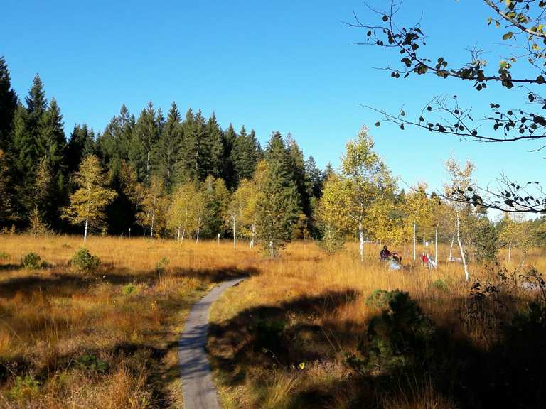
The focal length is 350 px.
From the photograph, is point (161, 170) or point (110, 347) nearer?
point (110, 347)

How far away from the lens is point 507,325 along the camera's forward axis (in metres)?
4.71

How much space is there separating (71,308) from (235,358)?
4617mm

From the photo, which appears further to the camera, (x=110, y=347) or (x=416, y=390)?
(x=110, y=347)

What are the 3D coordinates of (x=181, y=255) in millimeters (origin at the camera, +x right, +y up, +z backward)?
(-5909, -3334, -22328)

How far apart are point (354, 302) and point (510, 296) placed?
319 centimetres

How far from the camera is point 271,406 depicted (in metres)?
4.14

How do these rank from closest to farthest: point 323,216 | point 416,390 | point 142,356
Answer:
point 416,390 → point 142,356 → point 323,216

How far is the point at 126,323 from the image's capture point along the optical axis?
7.35 m

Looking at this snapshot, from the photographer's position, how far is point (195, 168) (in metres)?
58.0

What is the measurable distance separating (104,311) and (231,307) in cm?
328

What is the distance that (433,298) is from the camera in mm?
7379

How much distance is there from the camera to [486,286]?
6.45m

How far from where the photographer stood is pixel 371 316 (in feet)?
23.5

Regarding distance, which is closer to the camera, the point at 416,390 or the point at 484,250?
the point at 416,390

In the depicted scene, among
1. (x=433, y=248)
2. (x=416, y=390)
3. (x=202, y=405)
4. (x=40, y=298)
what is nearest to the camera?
(x=416, y=390)

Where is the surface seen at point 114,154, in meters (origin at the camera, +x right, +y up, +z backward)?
(-26.45, 8.34, -57.47)

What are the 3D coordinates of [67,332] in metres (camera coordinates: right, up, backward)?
(-3.82, -2.38, -6.41)

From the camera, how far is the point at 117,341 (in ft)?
20.8

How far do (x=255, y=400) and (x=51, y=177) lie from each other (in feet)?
145

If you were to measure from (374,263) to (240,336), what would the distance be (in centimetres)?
891

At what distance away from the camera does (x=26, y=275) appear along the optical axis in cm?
1152

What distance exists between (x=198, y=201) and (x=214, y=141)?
1106 inches
